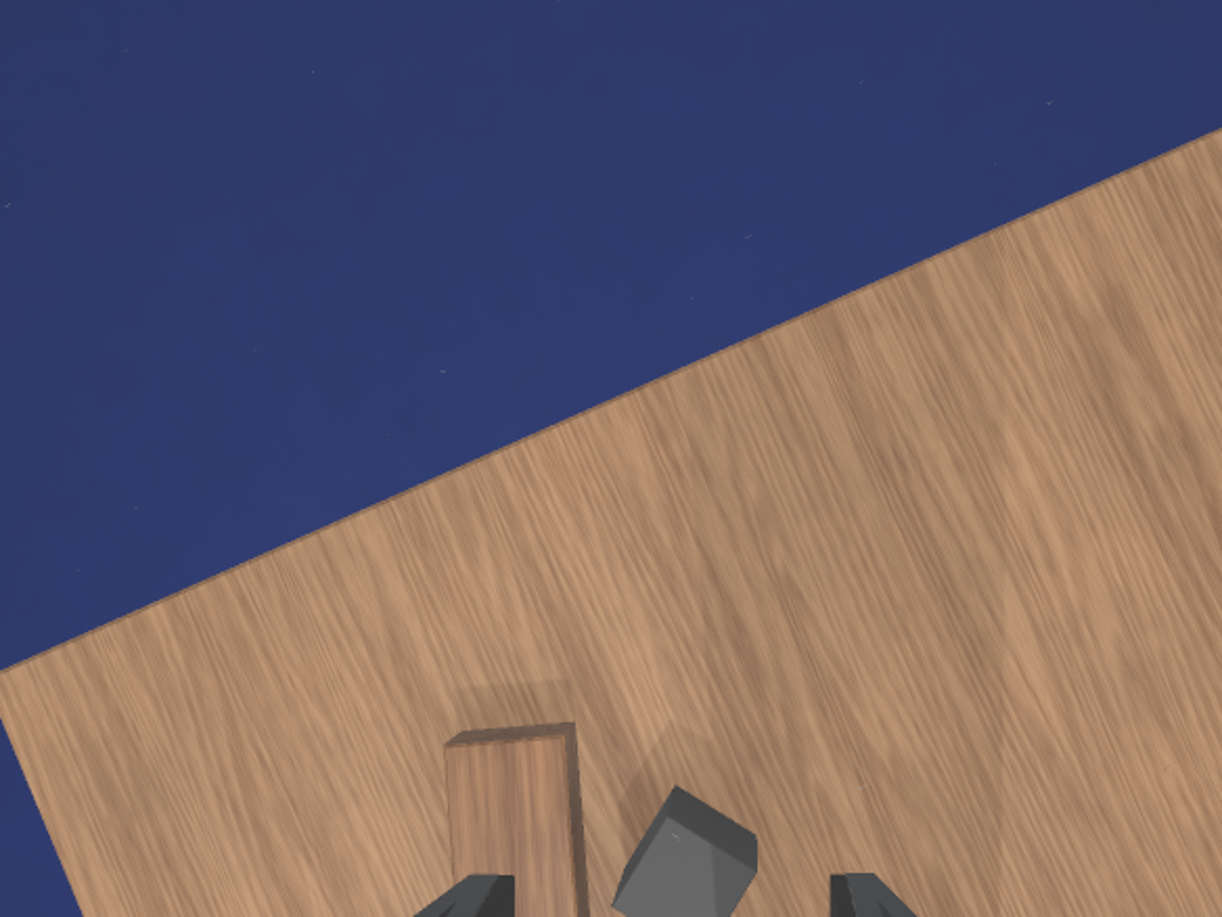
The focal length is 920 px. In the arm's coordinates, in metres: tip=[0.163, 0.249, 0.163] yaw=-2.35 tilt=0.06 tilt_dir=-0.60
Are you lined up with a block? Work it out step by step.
Block: pixel (687, 874)
Where the gripper would land: (719, 659)
Offset right in the image ≈ -0.011 m
Offset up in the image ≈ -0.071 m
Image right, in the arm's axes = (cos(yaw), sin(yaw)) = (cos(-2.35), sin(-2.35)) = (-0.703, -0.711)
Image up, in the arm's axes = (-sin(yaw), cos(yaw)) = (0.711, -0.703)
Move = offset right × image right + offset up × image up = -0.011 × (-0.703, -0.711) + (-0.071) × (0.711, -0.703) = (-0.043, 0.058) m
Goal = tip + move = (0.163, 0.249) + (-0.043, 0.058) = (0.120, 0.307) m
Distance to move = √((-0.043)² + 0.058²) = 0.072 m
Lined up (within 0.02 m)? 0.072 ≥ 0.02, so no
